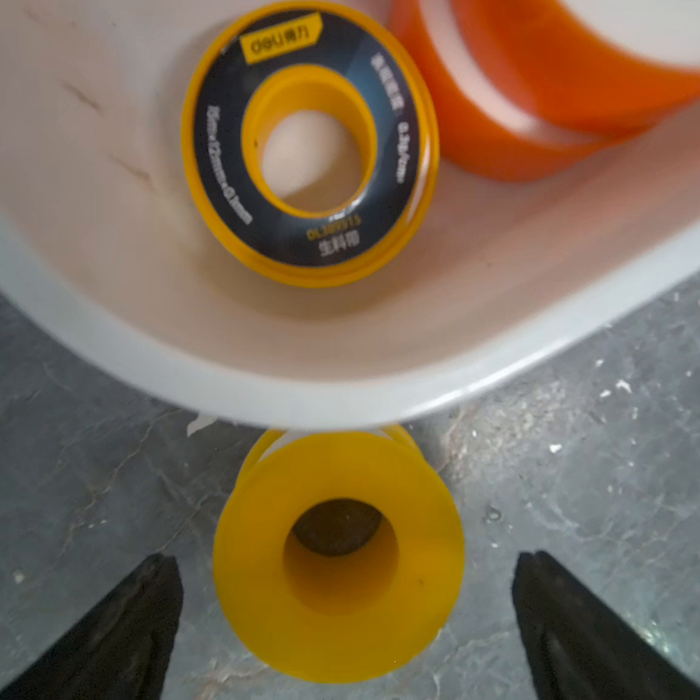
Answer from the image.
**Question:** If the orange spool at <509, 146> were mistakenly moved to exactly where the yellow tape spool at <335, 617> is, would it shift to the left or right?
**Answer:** Left

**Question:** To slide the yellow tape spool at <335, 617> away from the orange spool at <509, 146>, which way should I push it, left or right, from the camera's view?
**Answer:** Left

